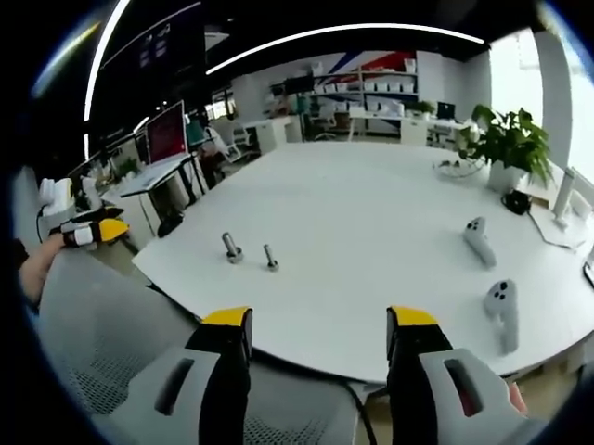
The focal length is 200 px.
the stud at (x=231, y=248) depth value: 38 centimetres
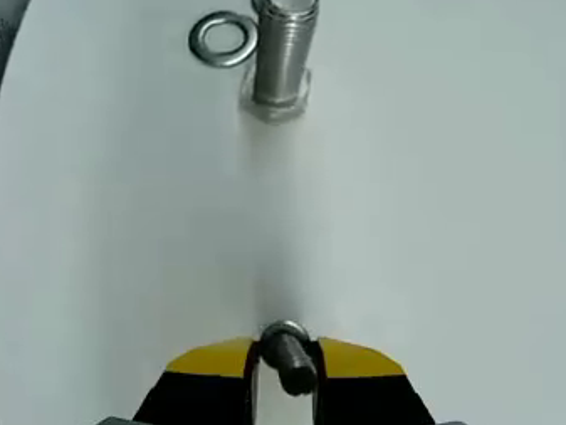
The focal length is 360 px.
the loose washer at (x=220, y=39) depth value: 17 centimetres
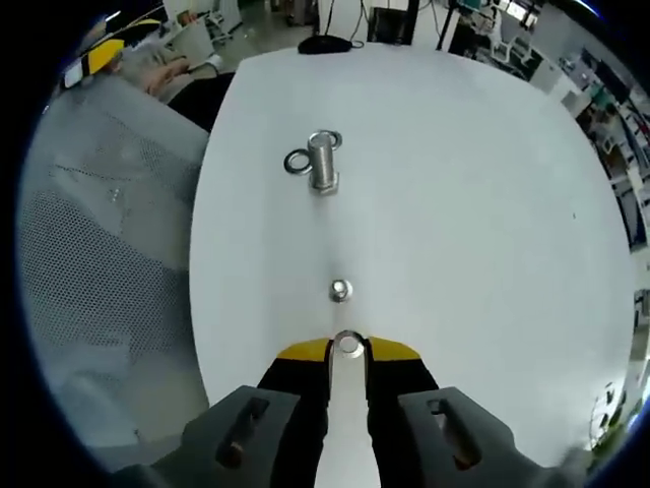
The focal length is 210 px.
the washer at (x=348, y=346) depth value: 11 centimetres
